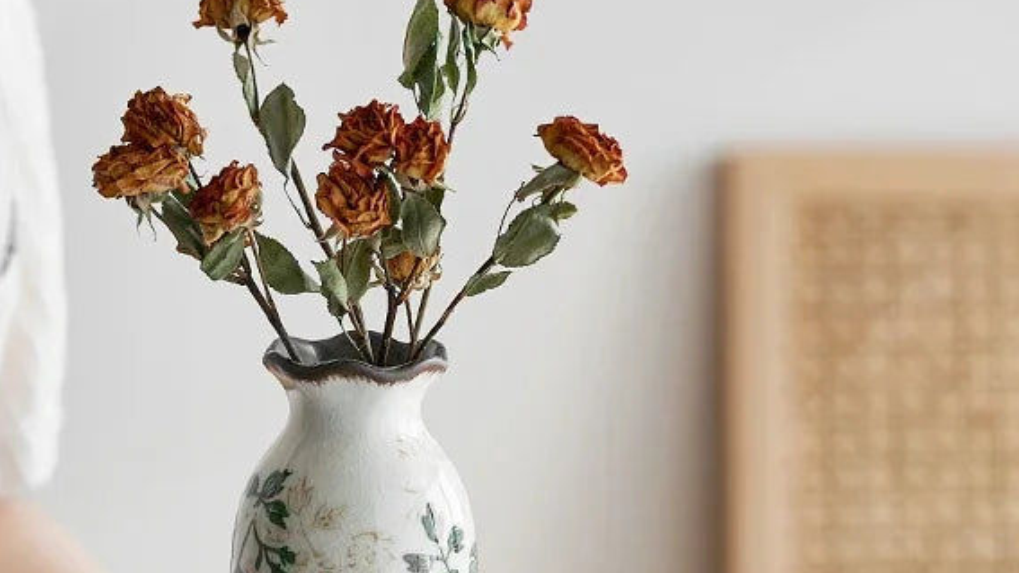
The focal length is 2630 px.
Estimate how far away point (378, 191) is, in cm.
78.1
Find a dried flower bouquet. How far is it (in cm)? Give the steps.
Pixel: (360, 178)
Edge pixels: (94, 185), (622, 160)
Size in the image = sqrt((622 - 94)^2 + (185 - 160)^2) = 529 px
True size: about 16.1 cm
Depth = focal length * true size / size in the image = 2630 * 16.1 / 529 = 80.0 cm
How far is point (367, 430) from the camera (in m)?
0.83
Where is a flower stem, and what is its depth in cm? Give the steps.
Pixel: (308, 205)
Edge pixels: (247, 44), (372, 360)
Size in the image = sqrt((372 - 247)^2 + (360 - 44)^2) = 340 px
True size: about 10.4 cm
Depth = focal length * true size / size in the image = 2630 * 10.4 / 340 = 80.4 cm
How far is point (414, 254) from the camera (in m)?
0.80
